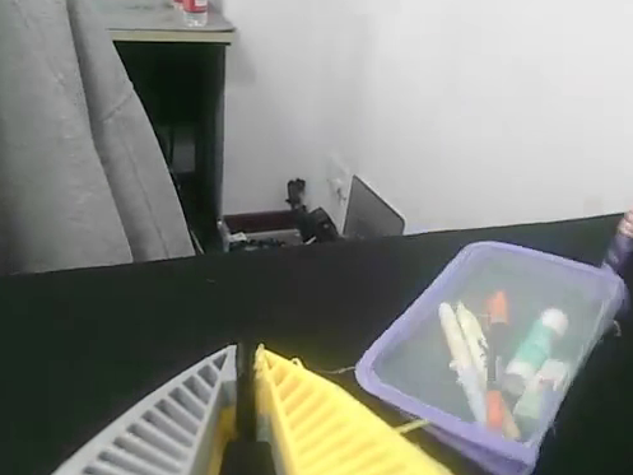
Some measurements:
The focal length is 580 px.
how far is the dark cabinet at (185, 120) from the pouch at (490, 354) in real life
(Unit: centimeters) 148.8
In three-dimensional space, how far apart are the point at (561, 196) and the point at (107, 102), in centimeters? 76.1
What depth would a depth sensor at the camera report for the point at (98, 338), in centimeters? 42.3
